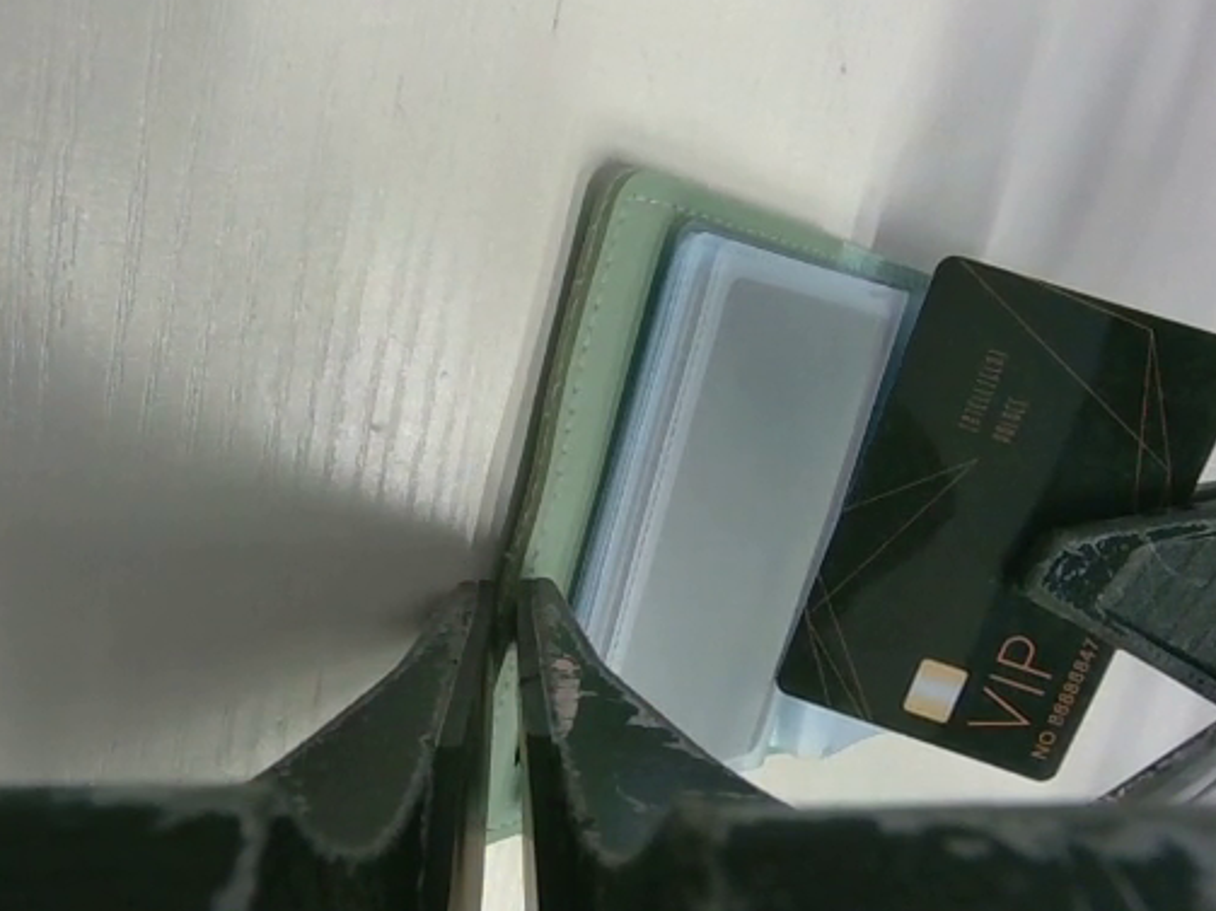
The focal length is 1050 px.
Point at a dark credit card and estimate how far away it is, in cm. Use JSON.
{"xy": [1062, 397], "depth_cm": 17.3}
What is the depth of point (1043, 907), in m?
0.031
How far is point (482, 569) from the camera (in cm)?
14.5
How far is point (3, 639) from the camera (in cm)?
10.4
